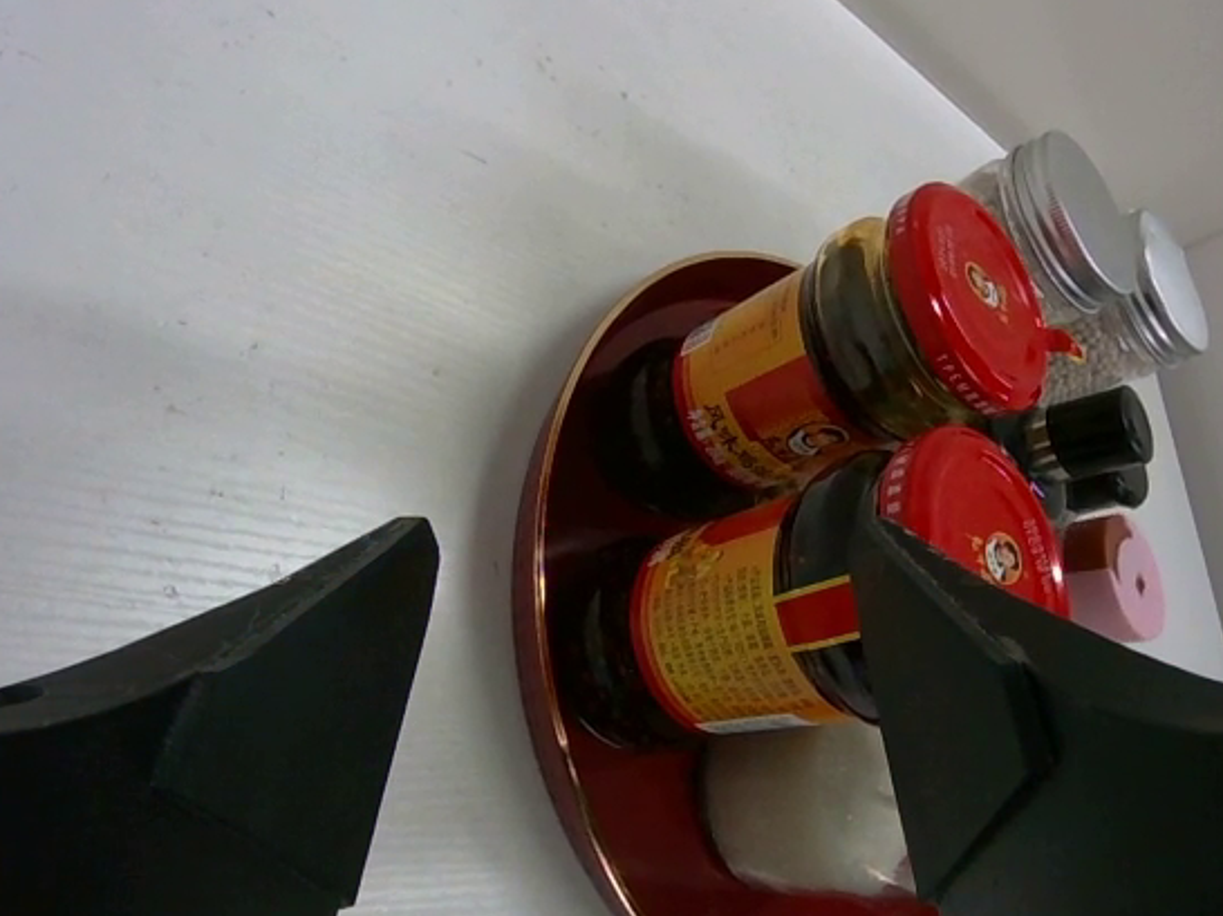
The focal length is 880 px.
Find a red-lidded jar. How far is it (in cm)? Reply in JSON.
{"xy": [720, 630], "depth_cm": 21.0}
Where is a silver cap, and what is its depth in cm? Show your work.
Position in the image: (1163, 314)
Edges: (1131, 215), (1180, 359)
Apparent size = sqrt((1180 - 1131)^2 + (359 - 215)^2) = 152 px
Actual size ≈ 5.4 cm
Distance = focal length * actual size / apparent size = 880 * 5.4 / 152 = 31.3 cm
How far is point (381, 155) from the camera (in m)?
0.28
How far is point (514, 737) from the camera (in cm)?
25.3
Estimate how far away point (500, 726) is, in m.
0.25
